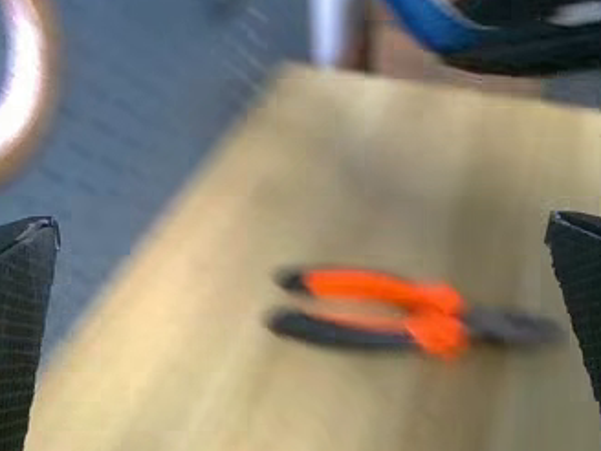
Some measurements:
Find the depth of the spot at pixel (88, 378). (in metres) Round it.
The depth is 0.39 metres.

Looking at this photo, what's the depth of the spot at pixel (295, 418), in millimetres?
384 millimetres from the camera.

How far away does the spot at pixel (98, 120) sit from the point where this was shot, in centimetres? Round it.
It's 37 centimetres away.

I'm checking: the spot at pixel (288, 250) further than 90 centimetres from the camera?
no

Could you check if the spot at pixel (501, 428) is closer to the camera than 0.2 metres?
no

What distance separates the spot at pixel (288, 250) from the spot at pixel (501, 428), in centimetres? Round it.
Best guess: 16 centimetres.

